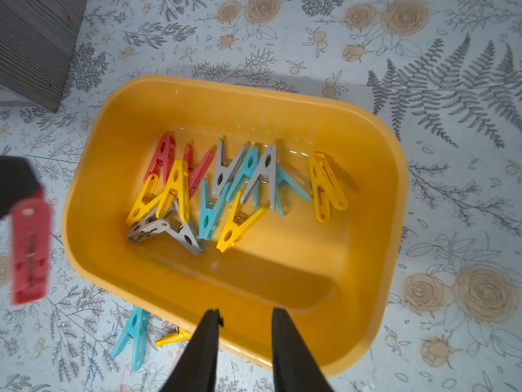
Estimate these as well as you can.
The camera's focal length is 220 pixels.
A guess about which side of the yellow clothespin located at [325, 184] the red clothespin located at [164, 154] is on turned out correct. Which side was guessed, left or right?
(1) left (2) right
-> (1) left
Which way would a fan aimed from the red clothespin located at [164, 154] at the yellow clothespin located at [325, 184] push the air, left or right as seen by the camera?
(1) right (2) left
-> (1) right
